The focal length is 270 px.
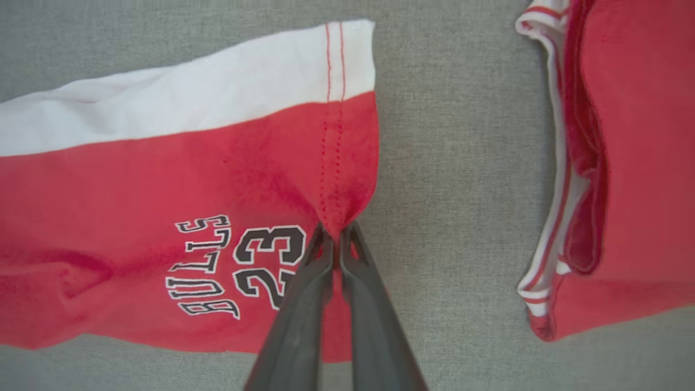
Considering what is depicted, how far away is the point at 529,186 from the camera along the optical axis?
140 millimetres

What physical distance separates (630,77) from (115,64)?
25.1 centimetres

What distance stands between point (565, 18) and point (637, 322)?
0.177 metres

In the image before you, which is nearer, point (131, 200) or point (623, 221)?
point (623, 221)

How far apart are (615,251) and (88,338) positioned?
29.7cm

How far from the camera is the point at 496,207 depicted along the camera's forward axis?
142mm

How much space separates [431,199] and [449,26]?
0.089m

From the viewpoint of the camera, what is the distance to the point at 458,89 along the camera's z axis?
136 mm

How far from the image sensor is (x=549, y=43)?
124mm

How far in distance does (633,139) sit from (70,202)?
10.44 inches

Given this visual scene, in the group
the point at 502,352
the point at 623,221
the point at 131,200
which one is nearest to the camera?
the point at 623,221

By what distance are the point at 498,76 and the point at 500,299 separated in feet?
0.400

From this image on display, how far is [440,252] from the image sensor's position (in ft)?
0.482

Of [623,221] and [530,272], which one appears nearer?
[623,221]

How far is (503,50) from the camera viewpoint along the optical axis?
0.437ft

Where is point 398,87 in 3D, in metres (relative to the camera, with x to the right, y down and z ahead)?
(0.027, -0.056, 0.137)

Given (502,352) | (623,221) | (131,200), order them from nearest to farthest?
1. (623,221)
2. (131,200)
3. (502,352)

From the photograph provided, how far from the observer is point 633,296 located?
0.132 m

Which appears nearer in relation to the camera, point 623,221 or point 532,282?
point 623,221

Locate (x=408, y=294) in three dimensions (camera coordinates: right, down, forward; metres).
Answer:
(0.035, 0.057, 0.152)

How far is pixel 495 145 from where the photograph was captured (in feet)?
0.453

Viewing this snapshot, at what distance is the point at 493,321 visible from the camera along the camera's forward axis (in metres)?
0.153

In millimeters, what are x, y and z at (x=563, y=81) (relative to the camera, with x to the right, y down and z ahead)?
(101, -53, 120)
